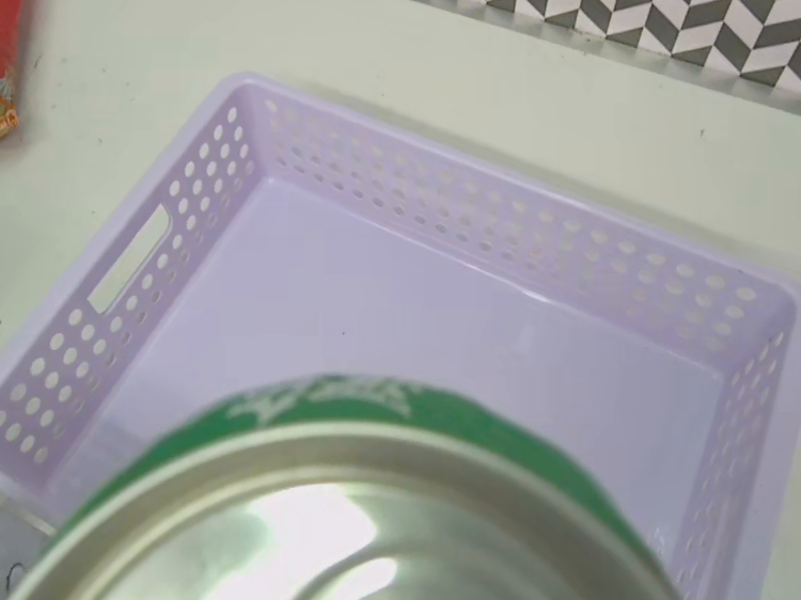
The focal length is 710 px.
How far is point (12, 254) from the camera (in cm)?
48.3
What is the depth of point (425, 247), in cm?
45.8
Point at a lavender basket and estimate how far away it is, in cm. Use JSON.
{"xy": [314, 242], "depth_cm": 46.7}
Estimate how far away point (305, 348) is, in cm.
43.0
